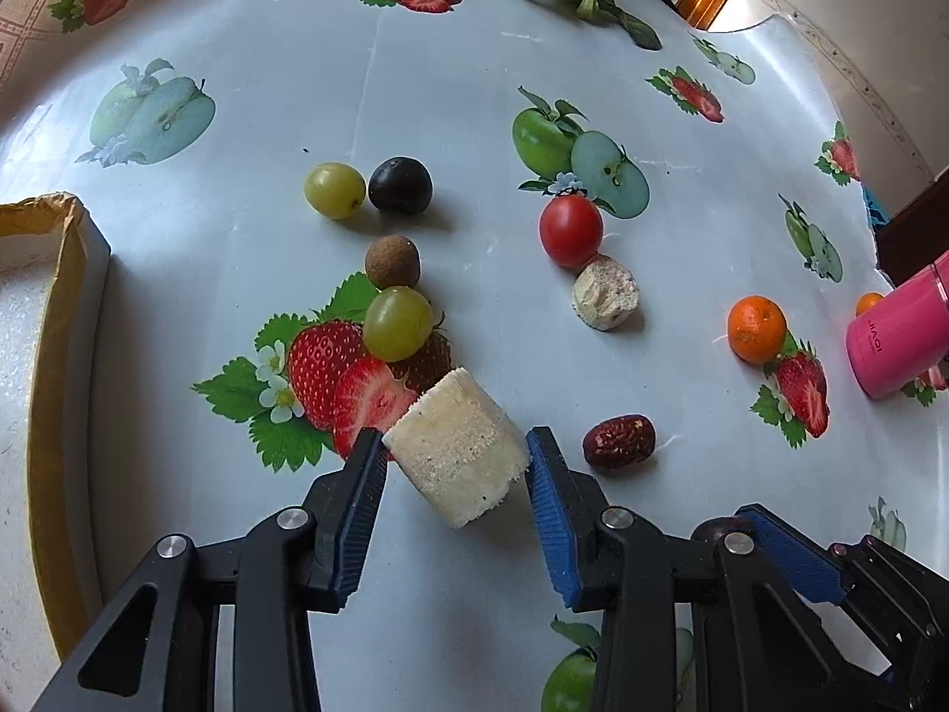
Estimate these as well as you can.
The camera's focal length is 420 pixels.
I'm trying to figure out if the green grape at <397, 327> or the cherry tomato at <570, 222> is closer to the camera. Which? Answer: The green grape.
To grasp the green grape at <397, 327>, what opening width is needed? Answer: 2 cm.
